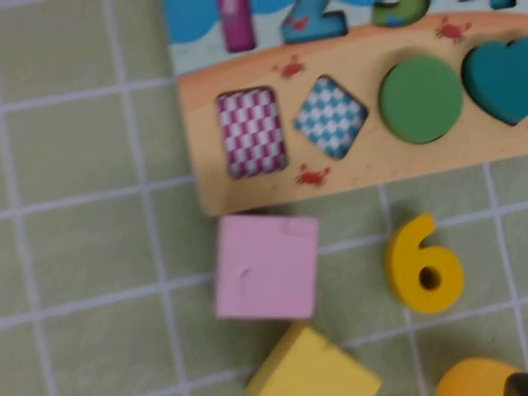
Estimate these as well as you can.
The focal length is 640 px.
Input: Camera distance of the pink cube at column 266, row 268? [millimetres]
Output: 235 millimetres
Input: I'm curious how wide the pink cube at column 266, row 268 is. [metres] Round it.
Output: 0.04 metres
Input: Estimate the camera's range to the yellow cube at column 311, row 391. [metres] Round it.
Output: 0.24 metres
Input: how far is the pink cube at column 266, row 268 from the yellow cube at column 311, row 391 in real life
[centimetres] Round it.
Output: 5 centimetres
